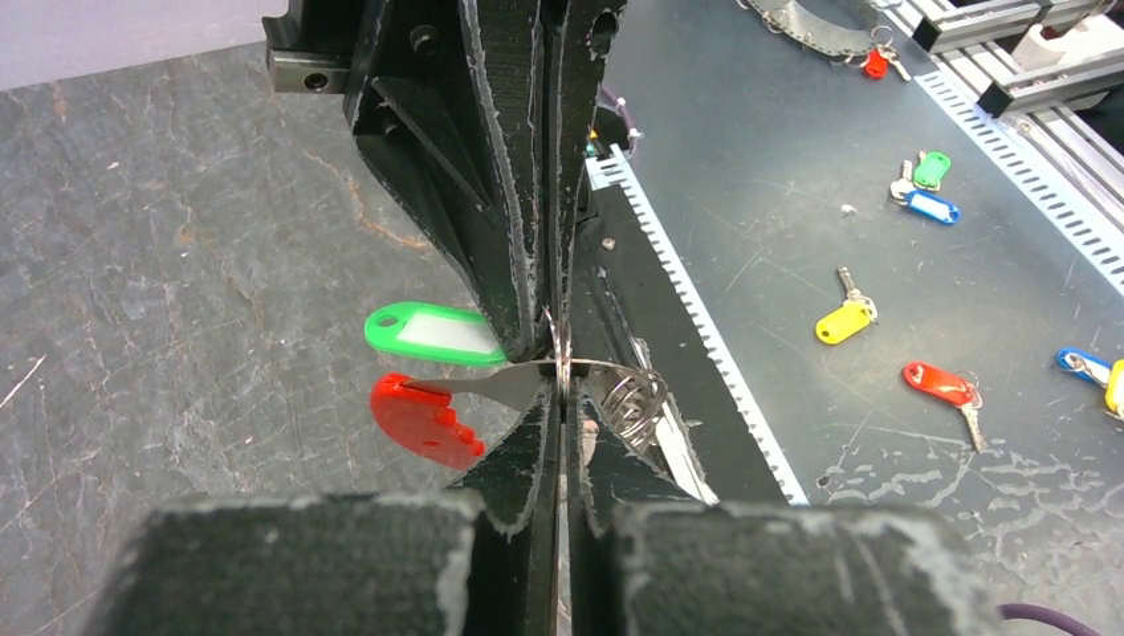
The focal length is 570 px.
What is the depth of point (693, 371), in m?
0.43
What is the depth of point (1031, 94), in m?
0.56
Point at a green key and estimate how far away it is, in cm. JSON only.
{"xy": [931, 171], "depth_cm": 53.1}
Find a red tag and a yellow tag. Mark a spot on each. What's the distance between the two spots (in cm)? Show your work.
Red tag: at (927, 378), depth ≈ 42.8 cm
Yellow tag: at (848, 318), depth ≈ 45.1 cm
Gap across the image ≈ 6.6 cm
Depth gap = 45.1 − 42.8 = 2.3 cm
Distance = √(gap across the image² + depth gap²) = √(6.6² + 2.3²) = 7.0 cm
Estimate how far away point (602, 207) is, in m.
0.51
